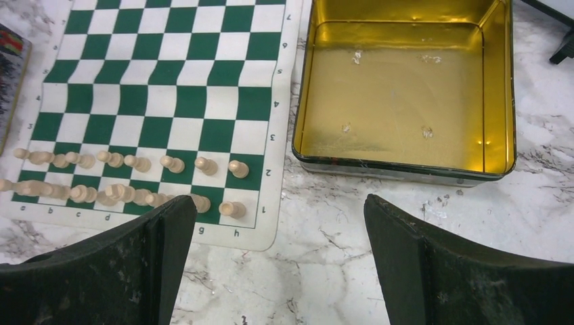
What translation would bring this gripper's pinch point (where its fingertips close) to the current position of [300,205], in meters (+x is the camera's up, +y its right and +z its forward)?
(-0.021, 0.017, 0.137)

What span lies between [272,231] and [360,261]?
0.282 feet

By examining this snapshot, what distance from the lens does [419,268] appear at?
86mm

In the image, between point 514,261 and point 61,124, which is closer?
point 514,261

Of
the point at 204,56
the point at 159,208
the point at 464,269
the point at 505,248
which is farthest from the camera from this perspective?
the point at 204,56

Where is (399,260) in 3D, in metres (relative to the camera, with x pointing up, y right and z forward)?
(-0.034, 0.039, 0.102)

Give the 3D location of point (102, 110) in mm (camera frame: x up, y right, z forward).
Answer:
(64, -222, 347)

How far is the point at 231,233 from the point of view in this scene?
0.951 feet

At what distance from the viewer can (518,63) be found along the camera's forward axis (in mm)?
283

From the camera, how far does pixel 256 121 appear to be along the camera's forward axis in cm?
31.2

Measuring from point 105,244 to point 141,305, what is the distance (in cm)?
2.7

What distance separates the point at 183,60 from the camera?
0.343 m

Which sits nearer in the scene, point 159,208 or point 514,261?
point 514,261

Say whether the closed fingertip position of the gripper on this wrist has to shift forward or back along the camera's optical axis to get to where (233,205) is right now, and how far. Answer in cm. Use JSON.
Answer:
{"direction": "forward", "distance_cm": 11.7}

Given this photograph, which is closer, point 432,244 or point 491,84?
point 432,244

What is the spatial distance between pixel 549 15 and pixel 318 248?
305mm

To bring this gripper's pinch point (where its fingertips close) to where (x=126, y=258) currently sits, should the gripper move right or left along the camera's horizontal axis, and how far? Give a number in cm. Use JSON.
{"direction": "left", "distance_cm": 4.4}

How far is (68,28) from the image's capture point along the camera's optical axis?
38.6cm

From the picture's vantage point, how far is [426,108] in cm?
28.5

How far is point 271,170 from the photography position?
0.976 feet

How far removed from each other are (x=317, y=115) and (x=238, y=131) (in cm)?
8.5

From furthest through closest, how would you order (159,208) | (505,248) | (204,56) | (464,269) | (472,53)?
(204,56), (472,53), (505,248), (159,208), (464,269)

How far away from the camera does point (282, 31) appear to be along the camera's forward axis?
0.332 m

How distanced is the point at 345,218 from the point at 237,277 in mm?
118

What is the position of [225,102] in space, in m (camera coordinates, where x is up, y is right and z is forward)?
(0.068, -0.069, 0.322)

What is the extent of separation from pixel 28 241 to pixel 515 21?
0.570 meters

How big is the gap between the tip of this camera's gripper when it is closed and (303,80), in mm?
148
